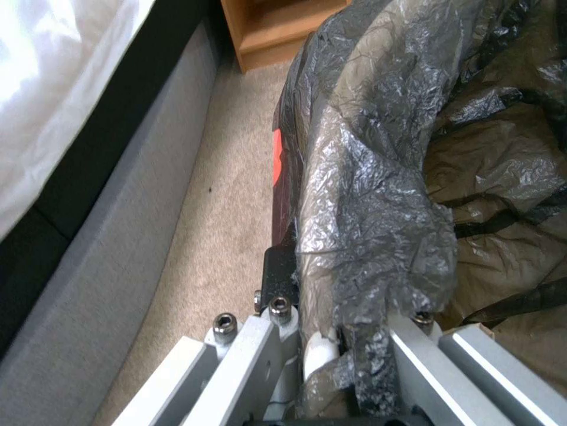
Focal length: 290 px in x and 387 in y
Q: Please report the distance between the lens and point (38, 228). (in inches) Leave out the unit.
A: 17.1
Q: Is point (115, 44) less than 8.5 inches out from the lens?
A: No.
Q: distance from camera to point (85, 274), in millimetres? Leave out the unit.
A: 480
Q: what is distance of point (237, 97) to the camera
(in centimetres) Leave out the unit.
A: 95.5
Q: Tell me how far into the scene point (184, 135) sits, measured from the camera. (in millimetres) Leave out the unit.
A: 783
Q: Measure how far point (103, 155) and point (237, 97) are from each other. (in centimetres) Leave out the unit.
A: 50.8
